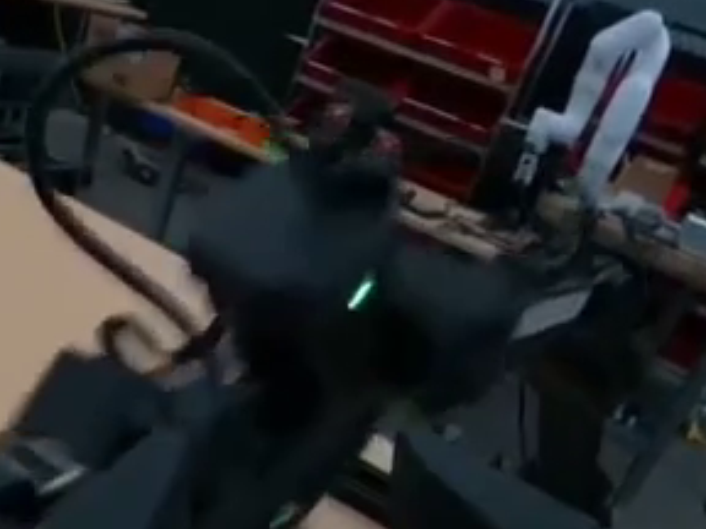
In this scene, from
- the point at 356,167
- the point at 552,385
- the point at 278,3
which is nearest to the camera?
the point at 356,167

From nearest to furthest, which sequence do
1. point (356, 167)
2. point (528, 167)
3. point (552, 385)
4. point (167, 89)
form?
point (356, 167) → point (552, 385) → point (528, 167) → point (167, 89)

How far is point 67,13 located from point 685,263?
3.18 m

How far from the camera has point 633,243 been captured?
2.75 metres

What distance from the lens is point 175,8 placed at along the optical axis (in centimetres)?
506.0

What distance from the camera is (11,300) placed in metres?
0.94

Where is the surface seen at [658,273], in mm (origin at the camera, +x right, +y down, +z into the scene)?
(992, 36, 2794)

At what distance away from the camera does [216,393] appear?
0.25 meters

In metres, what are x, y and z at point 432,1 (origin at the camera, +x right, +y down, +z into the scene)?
(0.451, -1.571, 5.020)

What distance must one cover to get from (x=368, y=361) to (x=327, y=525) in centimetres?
59.0

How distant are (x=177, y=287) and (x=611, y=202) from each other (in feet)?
6.54

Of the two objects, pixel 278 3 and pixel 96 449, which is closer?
pixel 96 449

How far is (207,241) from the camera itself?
265 mm

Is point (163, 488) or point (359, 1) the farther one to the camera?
point (359, 1)

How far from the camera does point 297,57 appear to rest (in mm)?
5013

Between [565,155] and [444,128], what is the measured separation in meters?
2.07

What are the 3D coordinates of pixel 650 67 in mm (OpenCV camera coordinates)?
(919, -612, 2709)

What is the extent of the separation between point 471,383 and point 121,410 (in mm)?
161

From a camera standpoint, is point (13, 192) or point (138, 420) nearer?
point (138, 420)

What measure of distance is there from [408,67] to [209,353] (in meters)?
4.92

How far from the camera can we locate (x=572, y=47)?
4866mm

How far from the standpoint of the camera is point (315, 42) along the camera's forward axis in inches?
199.00

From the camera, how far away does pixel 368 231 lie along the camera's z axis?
28.0 cm
